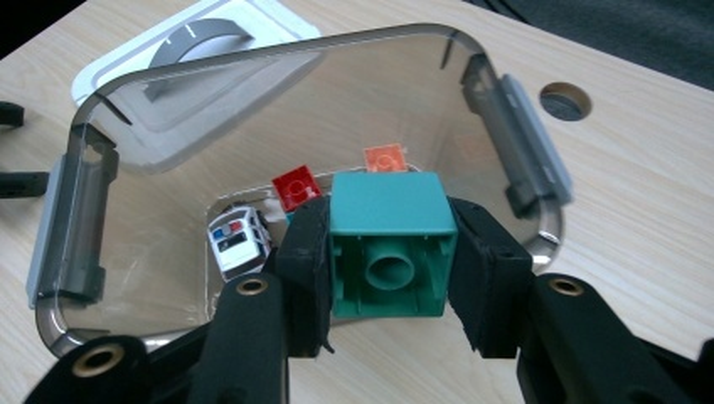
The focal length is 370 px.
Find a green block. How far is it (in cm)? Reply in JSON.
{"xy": [393, 224], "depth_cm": 9.4}
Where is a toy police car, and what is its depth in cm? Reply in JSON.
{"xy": [239, 236], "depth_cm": 25.9}
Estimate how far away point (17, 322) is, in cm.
28.3
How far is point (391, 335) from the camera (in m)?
0.267
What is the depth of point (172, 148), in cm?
26.5
